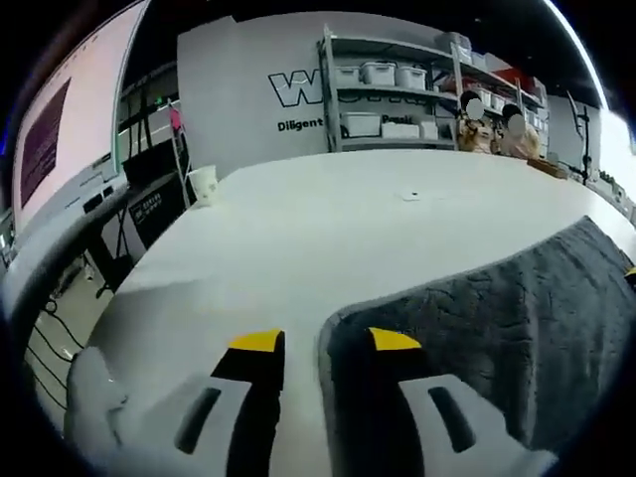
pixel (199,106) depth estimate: 5.2 ft
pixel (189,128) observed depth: 5.5 ft
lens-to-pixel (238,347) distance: 0.3 ft
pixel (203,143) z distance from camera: 5.7 ft
